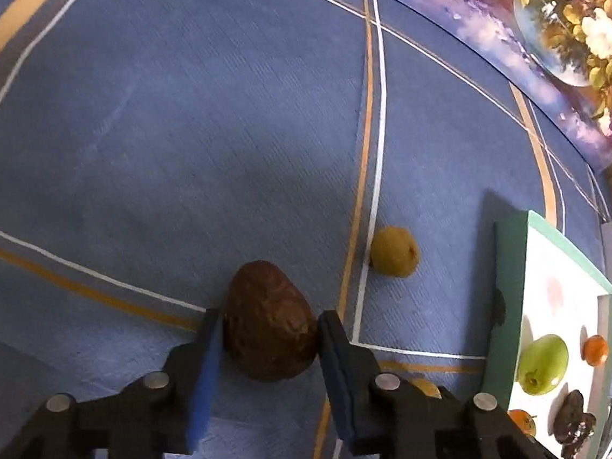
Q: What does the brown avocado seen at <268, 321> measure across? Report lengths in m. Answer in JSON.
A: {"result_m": 0.032}
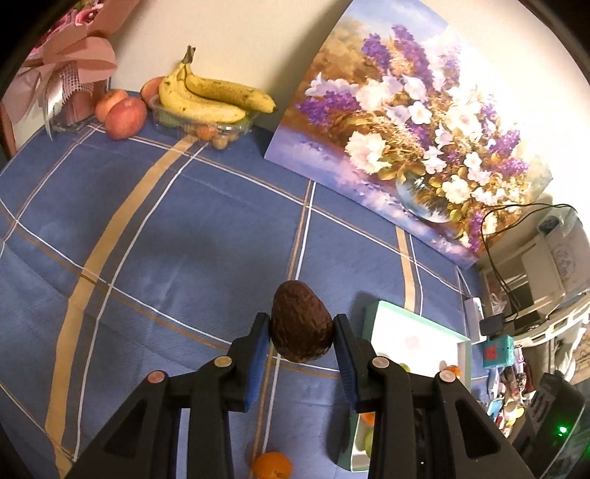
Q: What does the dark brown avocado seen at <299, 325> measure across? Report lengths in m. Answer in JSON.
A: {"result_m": 0.030}
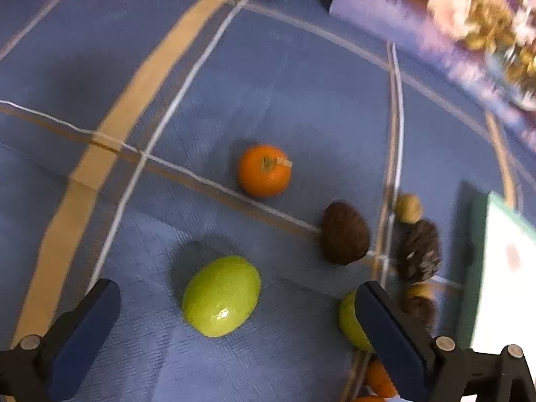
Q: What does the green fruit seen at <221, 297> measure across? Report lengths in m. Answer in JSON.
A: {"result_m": 0.038}
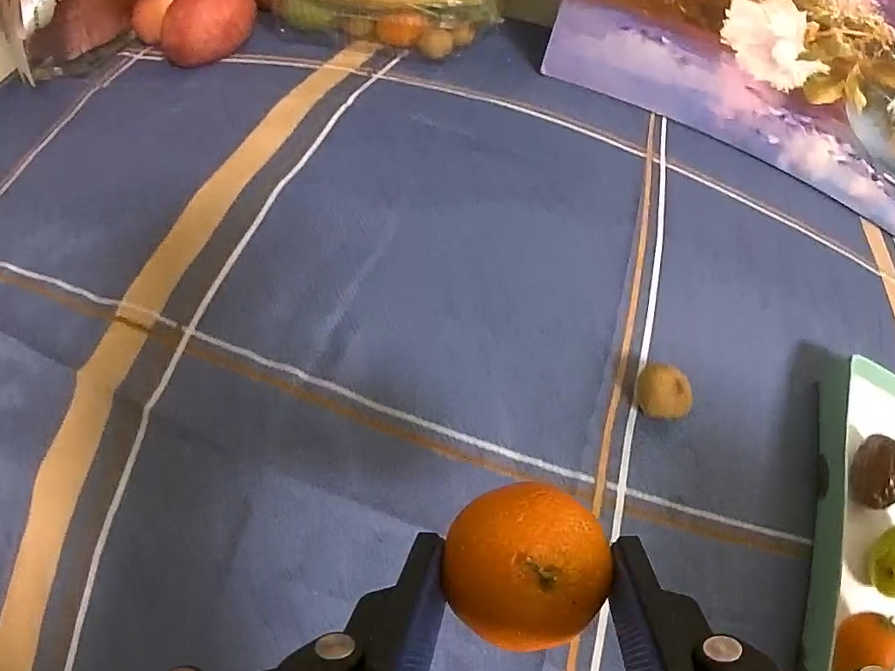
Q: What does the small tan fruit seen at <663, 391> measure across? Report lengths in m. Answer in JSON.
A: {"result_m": 0.025}
